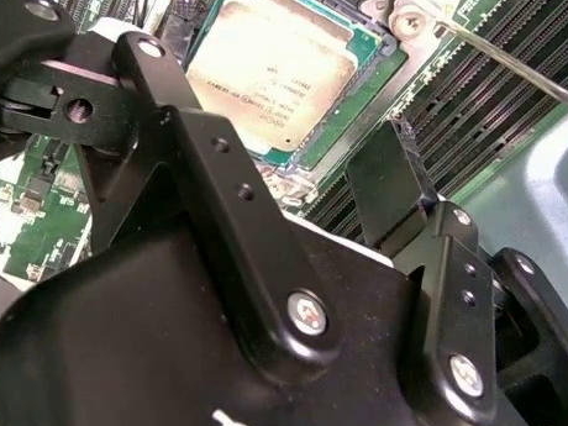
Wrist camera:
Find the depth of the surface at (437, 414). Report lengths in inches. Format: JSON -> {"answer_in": 3.0}
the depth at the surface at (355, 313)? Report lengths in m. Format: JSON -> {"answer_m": 0.086}
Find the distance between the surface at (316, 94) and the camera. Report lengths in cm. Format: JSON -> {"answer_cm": 14.3}
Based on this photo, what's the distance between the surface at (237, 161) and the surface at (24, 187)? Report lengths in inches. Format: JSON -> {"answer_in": 4.8}
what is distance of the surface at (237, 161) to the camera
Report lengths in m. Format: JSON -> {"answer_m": 0.088}
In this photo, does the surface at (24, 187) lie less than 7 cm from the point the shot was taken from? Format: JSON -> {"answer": false}
